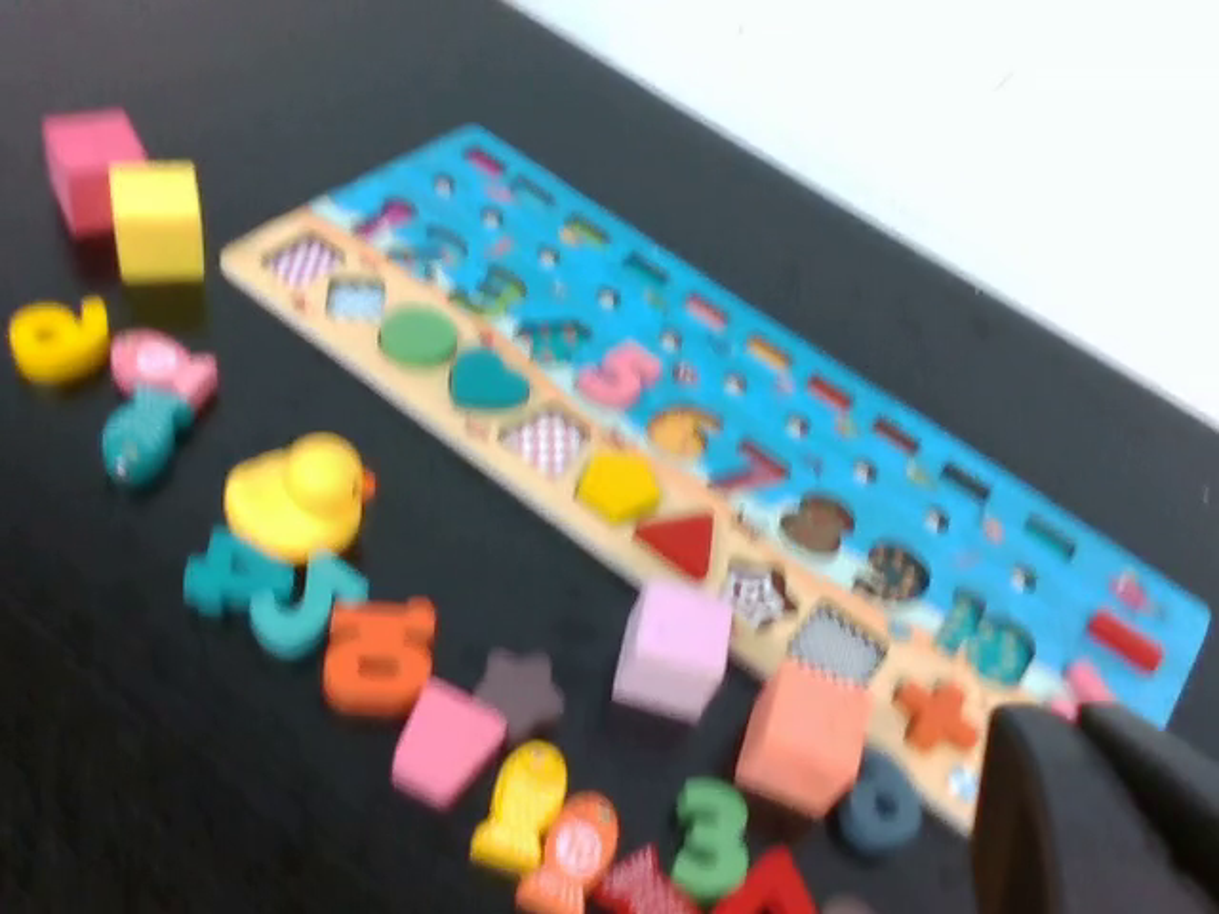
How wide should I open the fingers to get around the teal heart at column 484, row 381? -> 3.2 cm
